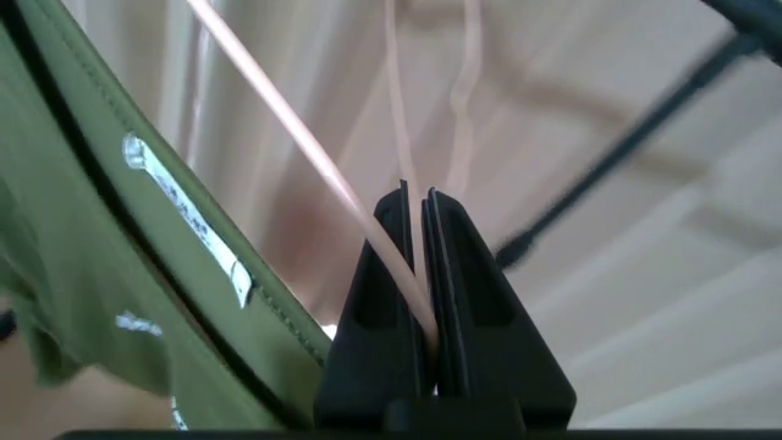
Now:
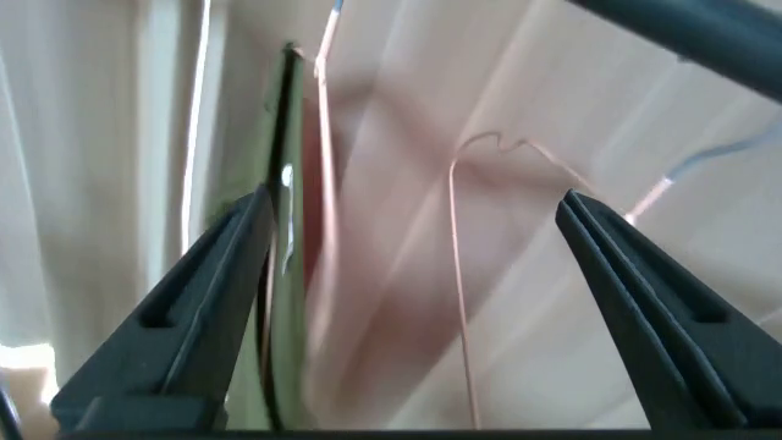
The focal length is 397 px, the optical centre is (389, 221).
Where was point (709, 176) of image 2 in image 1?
out of view
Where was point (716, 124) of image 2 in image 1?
out of view
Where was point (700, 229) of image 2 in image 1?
[579, 47]
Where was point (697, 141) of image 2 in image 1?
out of view
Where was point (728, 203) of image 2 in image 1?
[598, 23]
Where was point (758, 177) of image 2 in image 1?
out of view
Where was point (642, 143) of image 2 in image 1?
out of view
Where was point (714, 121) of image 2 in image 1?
out of view
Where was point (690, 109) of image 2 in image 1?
out of view
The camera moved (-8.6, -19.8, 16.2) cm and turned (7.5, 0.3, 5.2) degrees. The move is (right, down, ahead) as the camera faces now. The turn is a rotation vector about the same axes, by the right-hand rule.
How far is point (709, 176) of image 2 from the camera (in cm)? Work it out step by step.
Same point in image 1: out of view, so can't triangulate
Depth by eye ~ 37.9 cm
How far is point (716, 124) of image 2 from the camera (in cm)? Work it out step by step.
Same point in image 1: out of view, so can't triangulate
Depth by eye ~ 35.2 cm
